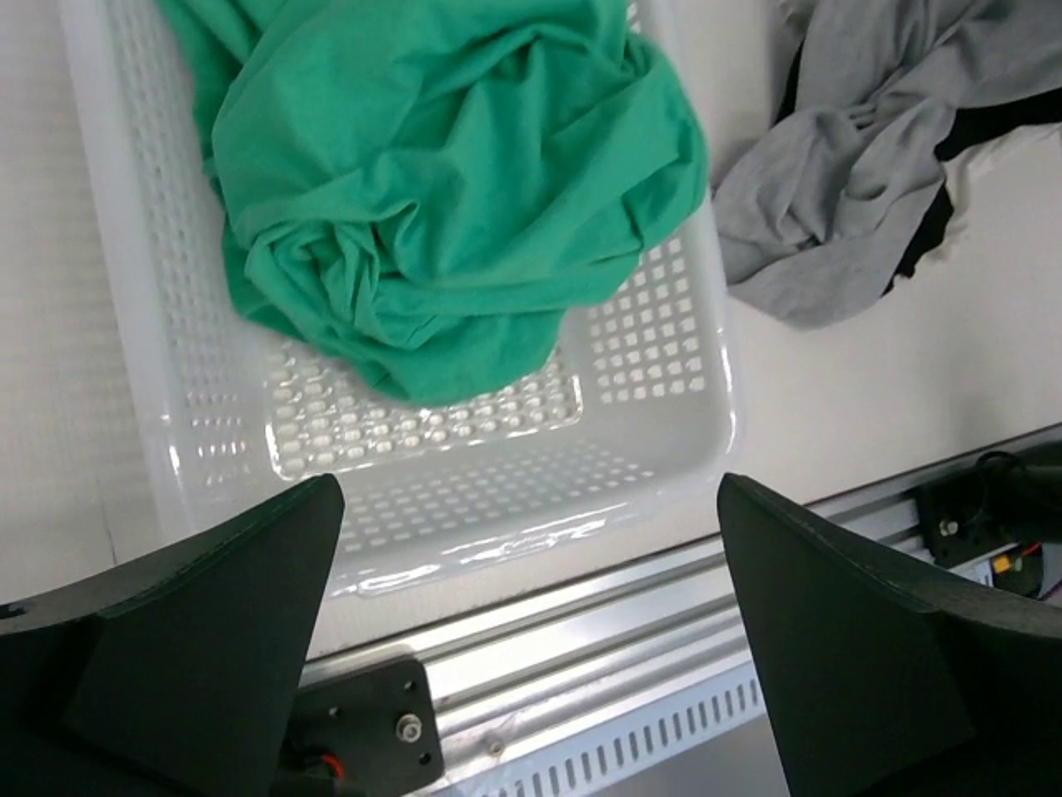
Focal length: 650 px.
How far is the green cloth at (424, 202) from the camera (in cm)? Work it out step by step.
Real size: about 21.8 cm
Edges: (223, 202), (699, 202)
Size in the image = 699 - 223 = 476 px
Distance = focal length * real size / size in the image = 650 * 21.8 / 476 = 29.8 cm
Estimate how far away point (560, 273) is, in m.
0.313
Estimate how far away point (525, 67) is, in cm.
29.2
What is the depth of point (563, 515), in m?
0.291
